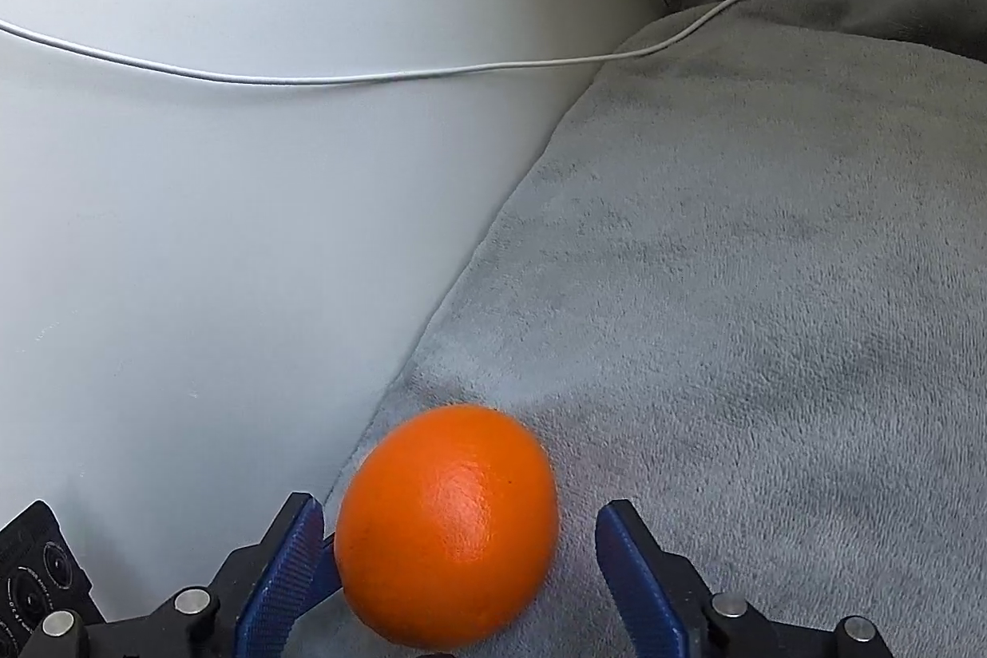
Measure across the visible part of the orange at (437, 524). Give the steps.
Physical size: about 6.1 cm
Endpoints: (341, 505), (556, 548)
Size in pixels = sqrt((556 - 341)^2 + (548 - 505)^2) = 219 px
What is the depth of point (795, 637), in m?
0.064
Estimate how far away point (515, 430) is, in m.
0.139
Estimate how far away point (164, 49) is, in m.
0.121
